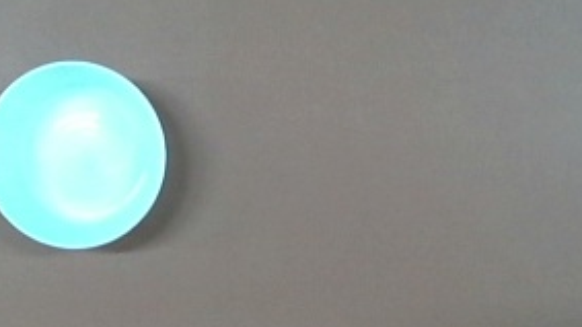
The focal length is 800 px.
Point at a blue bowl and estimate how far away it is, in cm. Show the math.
Position in the image: (75, 134)
Endpoints: (74, 62), (74, 247)
Span in pixels = 247 - 62 = 185 px
True span ≈ 12.0 cm
Depth = focal length · true span / span in pixels = 800 · 12.0 / 185 = 51.9 cm
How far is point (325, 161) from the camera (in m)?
0.541
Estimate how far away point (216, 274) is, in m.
0.552
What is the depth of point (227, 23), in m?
0.535
